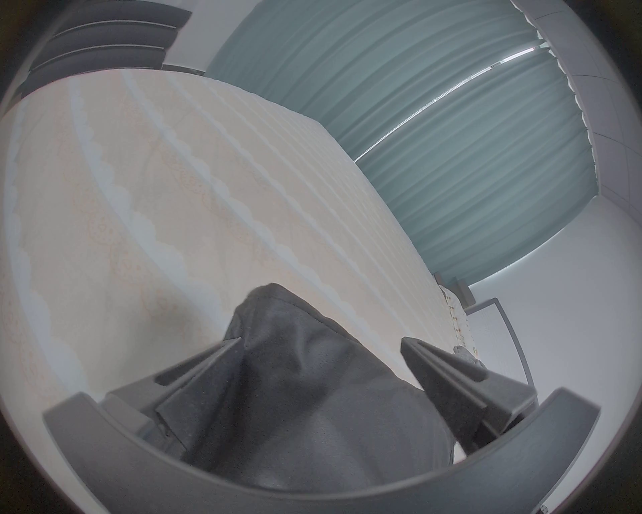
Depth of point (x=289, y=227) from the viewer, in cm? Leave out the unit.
17.9
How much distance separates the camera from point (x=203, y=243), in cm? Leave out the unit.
10.3
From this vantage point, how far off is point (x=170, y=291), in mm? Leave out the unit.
75
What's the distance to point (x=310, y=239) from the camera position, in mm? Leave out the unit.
196
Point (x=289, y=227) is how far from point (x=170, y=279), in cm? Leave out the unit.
12.2
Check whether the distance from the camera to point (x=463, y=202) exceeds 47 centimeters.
yes
